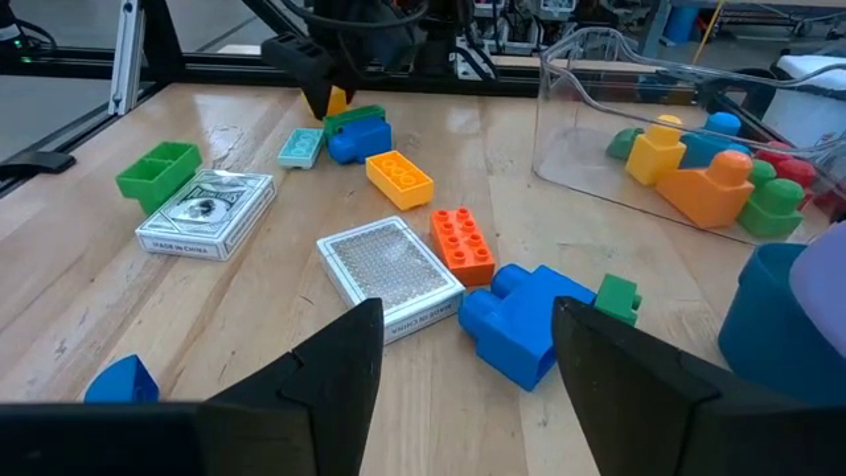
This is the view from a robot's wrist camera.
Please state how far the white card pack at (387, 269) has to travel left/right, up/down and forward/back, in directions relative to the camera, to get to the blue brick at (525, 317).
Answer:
80 mm right, 24 mm down, 46 mm back
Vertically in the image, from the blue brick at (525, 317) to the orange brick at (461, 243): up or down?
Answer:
Up
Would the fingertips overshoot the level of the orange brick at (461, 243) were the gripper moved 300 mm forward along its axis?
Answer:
Yes
